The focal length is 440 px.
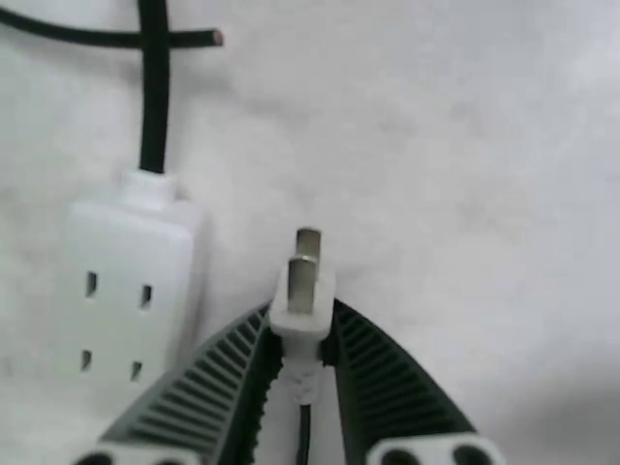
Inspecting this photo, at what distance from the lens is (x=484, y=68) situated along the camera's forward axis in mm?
101

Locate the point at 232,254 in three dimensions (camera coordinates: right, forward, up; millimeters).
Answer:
(-20, 125, -7)

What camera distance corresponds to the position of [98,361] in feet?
0.40

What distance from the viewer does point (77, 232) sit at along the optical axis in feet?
0.35

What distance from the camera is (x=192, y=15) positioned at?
10.1 cm

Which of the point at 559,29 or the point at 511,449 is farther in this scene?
the point at 511,449

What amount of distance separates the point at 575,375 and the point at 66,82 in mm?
165

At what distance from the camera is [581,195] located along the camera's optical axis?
0.364 ft

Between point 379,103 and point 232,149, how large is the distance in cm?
3.8

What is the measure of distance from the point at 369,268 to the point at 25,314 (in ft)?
0.35

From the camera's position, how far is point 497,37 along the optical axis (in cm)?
9.8

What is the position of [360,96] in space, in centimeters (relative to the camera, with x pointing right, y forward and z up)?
(1.4, 10.6, 3.2)

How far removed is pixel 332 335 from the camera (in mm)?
115

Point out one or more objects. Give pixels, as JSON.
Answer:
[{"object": "white two-prong plug", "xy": [302, 294]}]

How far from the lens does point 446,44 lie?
0.10 m

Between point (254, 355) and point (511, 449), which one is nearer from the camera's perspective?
point (254, 355)

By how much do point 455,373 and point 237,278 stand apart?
7.4cm

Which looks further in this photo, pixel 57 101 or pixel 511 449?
pixel 511 449
